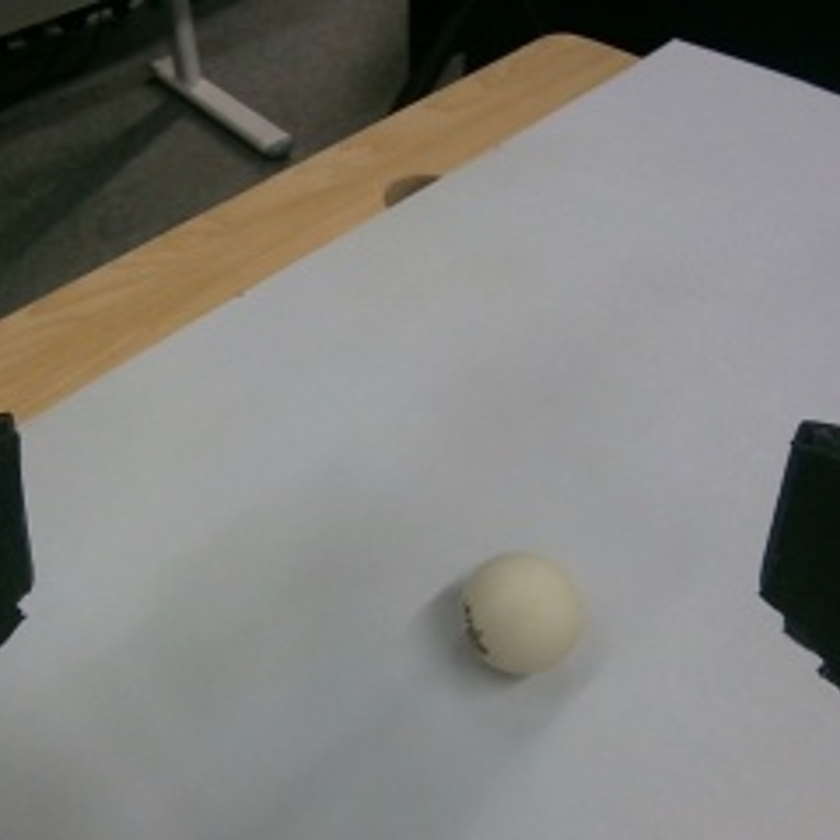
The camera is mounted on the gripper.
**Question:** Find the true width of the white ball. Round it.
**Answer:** I'd estimate 0.04 m.

